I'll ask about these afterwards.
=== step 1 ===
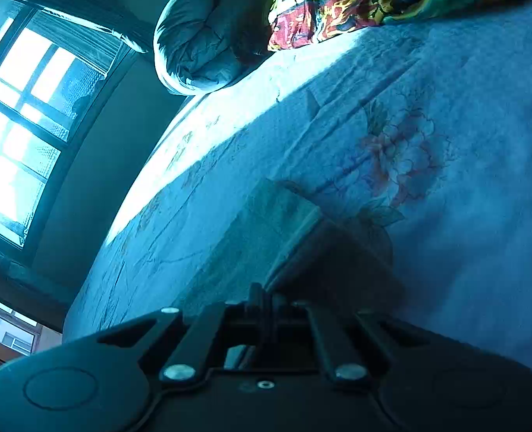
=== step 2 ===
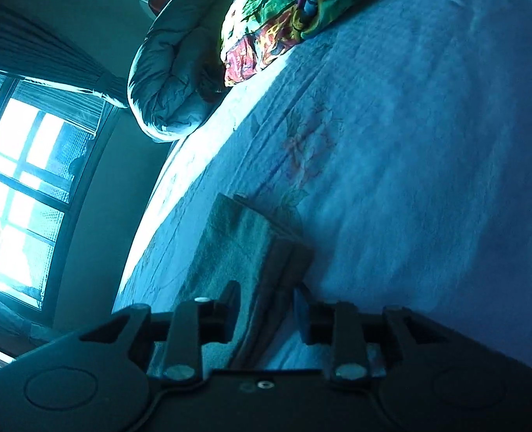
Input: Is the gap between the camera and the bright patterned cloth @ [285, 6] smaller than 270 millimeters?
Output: No
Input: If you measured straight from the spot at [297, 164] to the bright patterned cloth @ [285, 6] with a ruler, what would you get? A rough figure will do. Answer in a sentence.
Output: Going straight from the spot at [297, 164] to the bright patterned cloth @ [285, 6] covers 285 millimeters.
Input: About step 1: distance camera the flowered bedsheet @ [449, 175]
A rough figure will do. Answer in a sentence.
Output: Measured from the camera, the flowered bedsheet @ [449, 175] is 136 millimeters away.
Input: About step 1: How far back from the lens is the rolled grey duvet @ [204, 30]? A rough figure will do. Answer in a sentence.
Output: The rolled grey duvet @ [204, 30] has a depth from the camera of 566 millimeters.
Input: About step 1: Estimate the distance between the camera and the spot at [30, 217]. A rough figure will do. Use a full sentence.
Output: The distance from the camera to the spot at [30, 217] comes out to 1522 millimeters.
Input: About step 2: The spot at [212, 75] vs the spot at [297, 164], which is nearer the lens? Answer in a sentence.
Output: Looking at the spot at [212, 75] and the spot at [297, 164], what sits nearer the lens is the spot at [297, 164].
